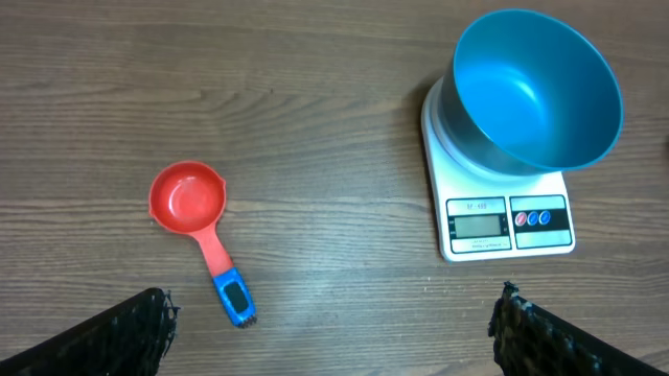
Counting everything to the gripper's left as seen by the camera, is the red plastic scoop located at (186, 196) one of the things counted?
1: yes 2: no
1: yes

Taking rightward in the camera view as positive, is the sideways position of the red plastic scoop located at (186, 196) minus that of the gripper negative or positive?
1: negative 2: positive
1: negative

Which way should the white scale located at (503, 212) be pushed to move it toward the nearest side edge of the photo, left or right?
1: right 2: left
1: right

